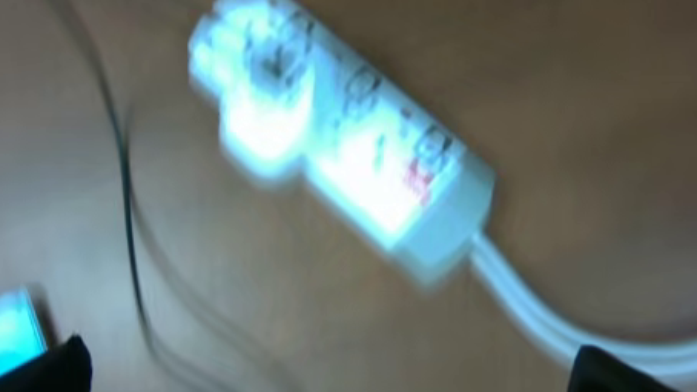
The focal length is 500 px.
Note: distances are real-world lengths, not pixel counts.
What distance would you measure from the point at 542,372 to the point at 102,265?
0.29m

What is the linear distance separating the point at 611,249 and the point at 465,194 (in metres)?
0.09

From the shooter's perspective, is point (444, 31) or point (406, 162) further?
point (444, 31)

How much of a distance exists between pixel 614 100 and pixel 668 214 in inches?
2.79

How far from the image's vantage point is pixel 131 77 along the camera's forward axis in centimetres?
34.5

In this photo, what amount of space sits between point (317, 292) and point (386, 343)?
0.172ft

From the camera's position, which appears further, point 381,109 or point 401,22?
point 401,22

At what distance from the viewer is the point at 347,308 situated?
0.31 m

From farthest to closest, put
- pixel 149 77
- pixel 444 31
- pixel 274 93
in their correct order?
pixel 149 77
pixel 444 31
pixel 274 93

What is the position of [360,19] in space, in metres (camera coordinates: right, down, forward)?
(0.007, -0.114, 0.320)

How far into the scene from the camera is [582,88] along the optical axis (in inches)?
11.69

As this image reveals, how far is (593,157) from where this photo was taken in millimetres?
294

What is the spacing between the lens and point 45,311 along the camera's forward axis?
13.63 inches

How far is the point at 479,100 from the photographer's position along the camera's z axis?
12.05 inches

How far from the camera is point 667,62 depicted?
0.29 m

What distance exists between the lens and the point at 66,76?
0.35m

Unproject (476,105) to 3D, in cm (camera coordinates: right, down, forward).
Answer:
(7.8, -5.5, 30.6)

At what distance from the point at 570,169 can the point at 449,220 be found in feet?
0.27

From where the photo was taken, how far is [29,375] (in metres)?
0.08

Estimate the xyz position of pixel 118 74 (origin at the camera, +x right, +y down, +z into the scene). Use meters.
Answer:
(-0.164, -0.087, 0.347)

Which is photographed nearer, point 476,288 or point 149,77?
point 476,288

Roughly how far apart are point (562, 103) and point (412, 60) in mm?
93

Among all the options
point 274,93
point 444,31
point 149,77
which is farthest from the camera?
point 149,77
